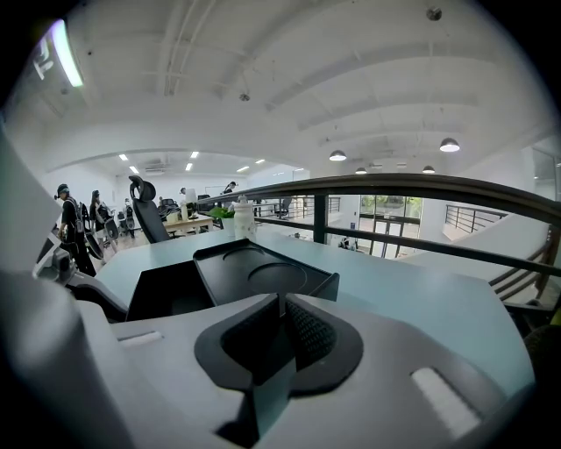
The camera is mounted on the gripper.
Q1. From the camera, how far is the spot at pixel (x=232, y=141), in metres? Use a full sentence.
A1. Along the camera's viewing axis, the spot at pixel (x=232, y=141) is 2.955 metres out.

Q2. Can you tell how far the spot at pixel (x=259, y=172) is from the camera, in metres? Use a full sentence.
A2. Looking through the camera, the spot at pixel (x=259, y=172) is about 5.596 metres away.

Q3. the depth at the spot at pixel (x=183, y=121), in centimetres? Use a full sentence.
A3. Seen from the camera, the spot at pixel (x=183, y=121) lies at a depth of 205.9 centimetres.

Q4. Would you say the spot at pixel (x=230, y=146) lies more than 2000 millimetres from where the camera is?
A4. Yes.

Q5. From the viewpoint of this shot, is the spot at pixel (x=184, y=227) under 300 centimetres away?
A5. Yes.

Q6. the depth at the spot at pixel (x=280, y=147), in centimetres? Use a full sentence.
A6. Relative to the camera, the spot at pixel (x=280, y=147) sits at a depth of 391.9 centimetres.

